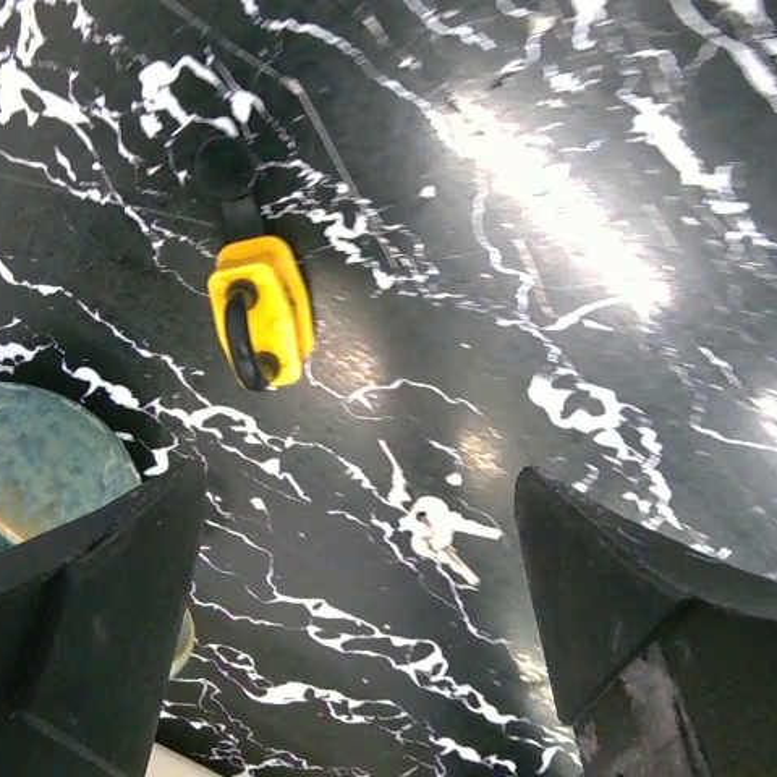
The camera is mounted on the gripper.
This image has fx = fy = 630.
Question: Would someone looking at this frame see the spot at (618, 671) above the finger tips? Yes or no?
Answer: no

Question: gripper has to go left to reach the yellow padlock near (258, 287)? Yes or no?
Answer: yes

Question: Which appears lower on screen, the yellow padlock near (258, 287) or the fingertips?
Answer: the fingertips

